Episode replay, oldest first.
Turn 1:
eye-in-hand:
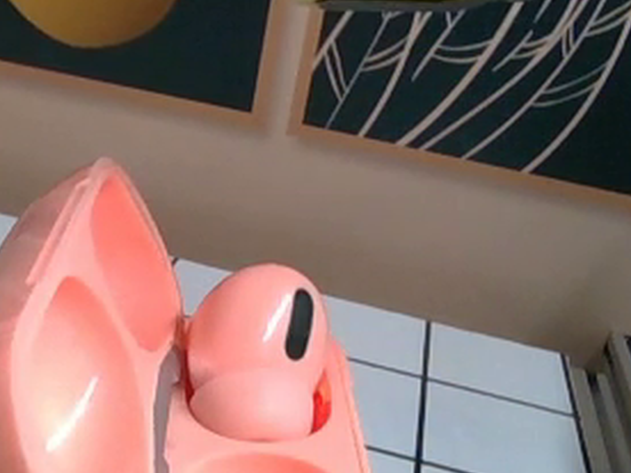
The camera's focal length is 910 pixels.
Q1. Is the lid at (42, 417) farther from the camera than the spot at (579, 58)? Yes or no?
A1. no

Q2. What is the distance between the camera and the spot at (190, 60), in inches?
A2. about 28.6 inches

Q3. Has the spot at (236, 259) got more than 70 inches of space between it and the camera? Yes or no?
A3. no

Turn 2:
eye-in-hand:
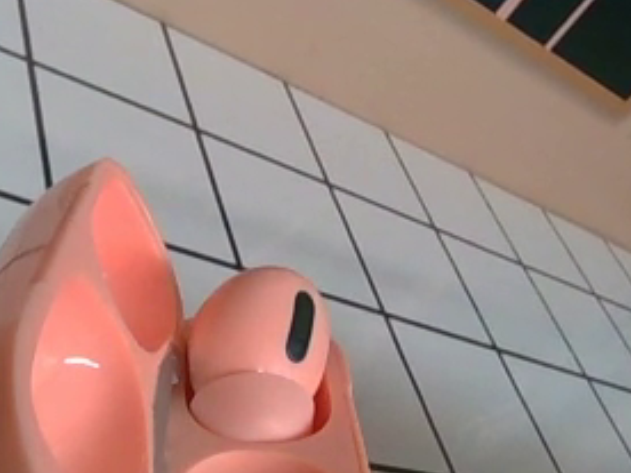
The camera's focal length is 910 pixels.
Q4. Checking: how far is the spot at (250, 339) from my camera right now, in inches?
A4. about 3.4 inches

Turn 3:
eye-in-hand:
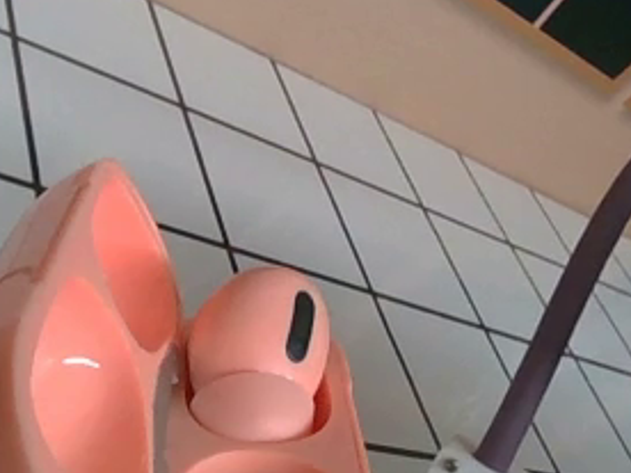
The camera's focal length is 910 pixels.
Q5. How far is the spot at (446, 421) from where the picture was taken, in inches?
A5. about 17.8 inches

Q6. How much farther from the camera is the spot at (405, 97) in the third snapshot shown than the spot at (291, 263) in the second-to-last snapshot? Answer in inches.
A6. 8.6 inches

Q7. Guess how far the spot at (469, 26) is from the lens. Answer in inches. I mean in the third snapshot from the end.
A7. about 27.2 inches

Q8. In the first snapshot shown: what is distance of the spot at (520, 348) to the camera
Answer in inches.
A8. about 26.9 inches

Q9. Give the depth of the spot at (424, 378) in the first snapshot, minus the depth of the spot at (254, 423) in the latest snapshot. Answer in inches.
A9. 20.6 inches

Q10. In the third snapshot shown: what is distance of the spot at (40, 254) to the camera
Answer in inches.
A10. about 2.9 inches

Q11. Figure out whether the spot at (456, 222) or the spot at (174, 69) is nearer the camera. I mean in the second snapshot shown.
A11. the spot at (174, 69)

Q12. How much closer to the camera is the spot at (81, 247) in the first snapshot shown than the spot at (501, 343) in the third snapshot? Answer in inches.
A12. 18.9 inches

